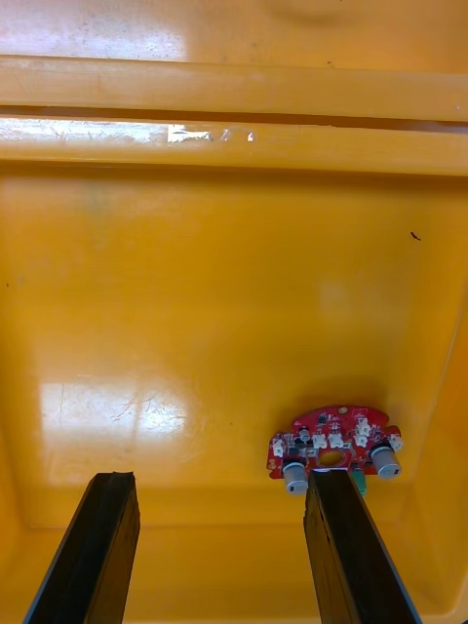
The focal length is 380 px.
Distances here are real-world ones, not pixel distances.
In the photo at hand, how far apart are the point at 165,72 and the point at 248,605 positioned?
0.321 metres

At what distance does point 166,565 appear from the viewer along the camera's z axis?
279mm

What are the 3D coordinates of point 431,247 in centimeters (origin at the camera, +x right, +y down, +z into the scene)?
(12.1, -3.3, 22.4)

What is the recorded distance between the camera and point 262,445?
27.2 centimetres

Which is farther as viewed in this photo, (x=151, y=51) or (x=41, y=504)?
(x=41, y=504)

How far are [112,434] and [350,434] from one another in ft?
0.529

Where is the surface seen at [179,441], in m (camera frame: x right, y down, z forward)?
(-0.031, 0.097, 0.267)

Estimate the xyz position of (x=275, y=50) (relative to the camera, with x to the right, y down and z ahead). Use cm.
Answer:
(2.5, -12.3, 18.5)

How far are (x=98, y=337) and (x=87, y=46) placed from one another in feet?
0.507

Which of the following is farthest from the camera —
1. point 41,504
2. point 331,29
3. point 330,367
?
point 41,504

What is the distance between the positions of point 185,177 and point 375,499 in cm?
27.7

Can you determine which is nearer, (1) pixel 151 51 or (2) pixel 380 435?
(1) pixel 151 51

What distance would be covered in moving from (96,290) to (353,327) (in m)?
0.159

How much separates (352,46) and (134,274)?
0.163 metres

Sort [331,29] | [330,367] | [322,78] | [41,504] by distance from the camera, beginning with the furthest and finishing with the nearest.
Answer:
[41,504] → [330,367] → [331,29] → [322,78]

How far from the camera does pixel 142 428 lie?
0.262 meters

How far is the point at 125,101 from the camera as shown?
13.5cm

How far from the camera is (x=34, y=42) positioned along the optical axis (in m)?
0.180

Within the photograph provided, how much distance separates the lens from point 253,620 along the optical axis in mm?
256

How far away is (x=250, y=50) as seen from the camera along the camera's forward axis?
0.606 ft

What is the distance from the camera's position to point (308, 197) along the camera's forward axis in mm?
210

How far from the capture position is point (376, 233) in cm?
21.9

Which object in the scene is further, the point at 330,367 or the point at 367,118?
the point at 330,367
